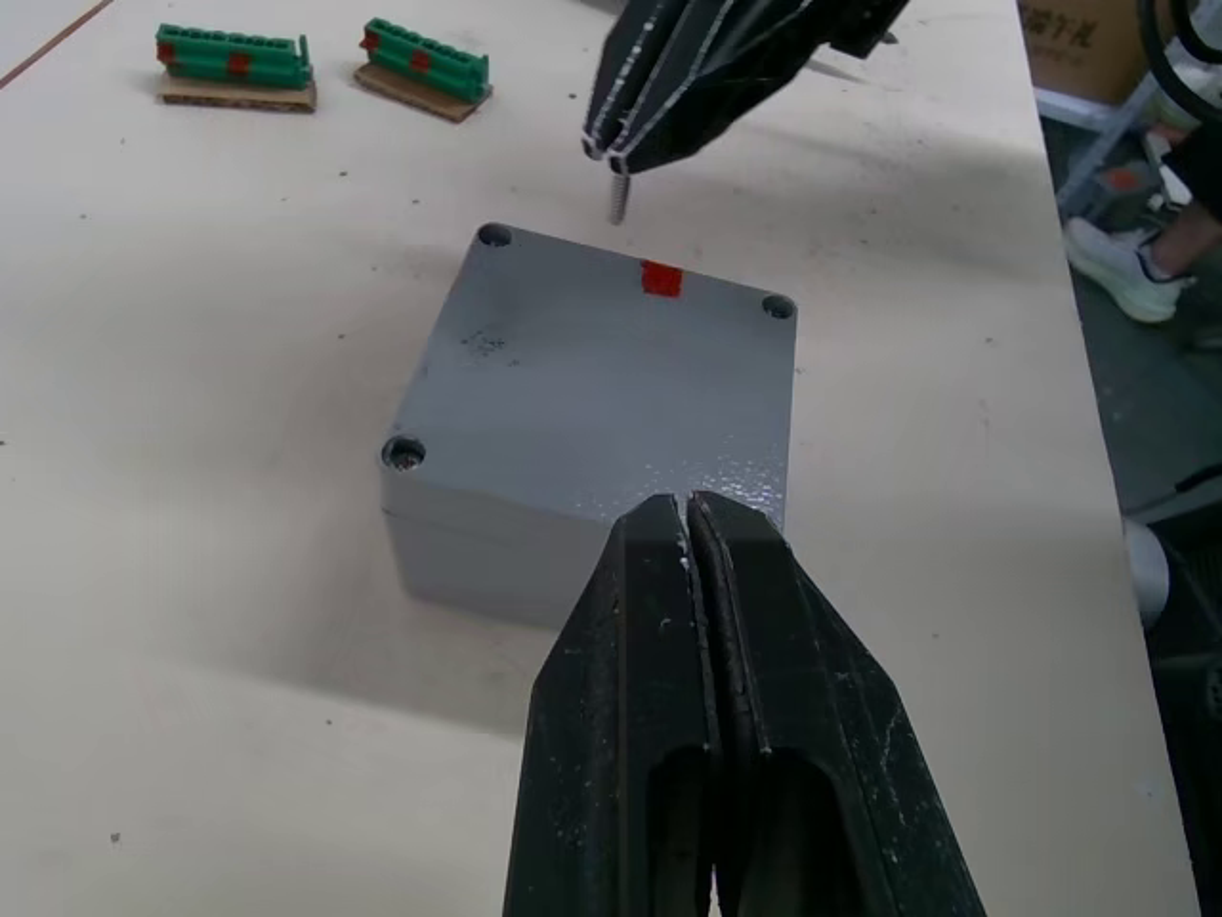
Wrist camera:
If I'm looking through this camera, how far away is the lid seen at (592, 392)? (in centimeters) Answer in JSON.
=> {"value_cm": 14.5}
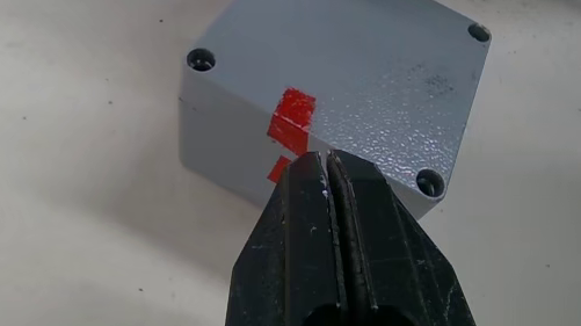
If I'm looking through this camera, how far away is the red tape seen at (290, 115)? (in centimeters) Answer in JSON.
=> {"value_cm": 11.3}
